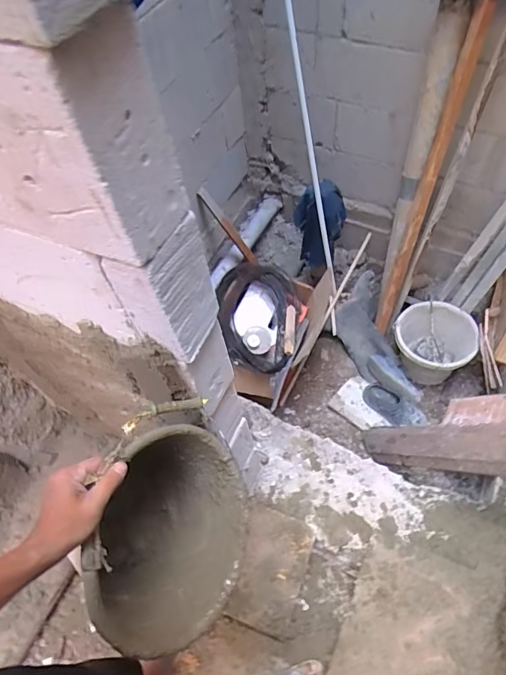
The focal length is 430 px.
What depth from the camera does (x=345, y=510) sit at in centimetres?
121.5

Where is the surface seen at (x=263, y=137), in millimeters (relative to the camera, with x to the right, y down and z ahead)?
(42, -764, 1715)

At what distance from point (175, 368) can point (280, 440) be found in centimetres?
80.8

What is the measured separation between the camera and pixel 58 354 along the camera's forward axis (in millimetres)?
835

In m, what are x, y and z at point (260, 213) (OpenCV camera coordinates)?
(0.039, -0.567, 2.039)

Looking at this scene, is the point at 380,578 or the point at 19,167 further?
the point at 380,578

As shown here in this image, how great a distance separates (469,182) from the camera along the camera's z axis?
4.981 feet

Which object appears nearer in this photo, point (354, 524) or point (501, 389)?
point (354, 524)

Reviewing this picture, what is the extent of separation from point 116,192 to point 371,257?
1689mm

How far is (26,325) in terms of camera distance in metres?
0.773

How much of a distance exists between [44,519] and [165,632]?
258mm

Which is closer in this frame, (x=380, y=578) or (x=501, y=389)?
(x=380, y=578)

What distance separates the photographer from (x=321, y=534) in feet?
3.908

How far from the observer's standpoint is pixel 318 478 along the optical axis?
1271mm

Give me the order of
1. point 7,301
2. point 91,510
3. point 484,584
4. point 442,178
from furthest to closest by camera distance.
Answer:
1. point 442,178
2. point 484,584
3. point 7,301
4. point 91,510

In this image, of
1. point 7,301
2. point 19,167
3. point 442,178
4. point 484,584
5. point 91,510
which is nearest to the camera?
point 19,167

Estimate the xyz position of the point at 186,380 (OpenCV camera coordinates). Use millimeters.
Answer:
(-100, 66, 662)

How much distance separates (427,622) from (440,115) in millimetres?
1336

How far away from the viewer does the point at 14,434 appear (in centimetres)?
126.4

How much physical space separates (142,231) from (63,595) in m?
1.176

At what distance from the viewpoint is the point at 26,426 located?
4.244 ft

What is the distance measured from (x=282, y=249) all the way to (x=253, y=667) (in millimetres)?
1620

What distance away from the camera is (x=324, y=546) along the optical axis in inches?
46.67
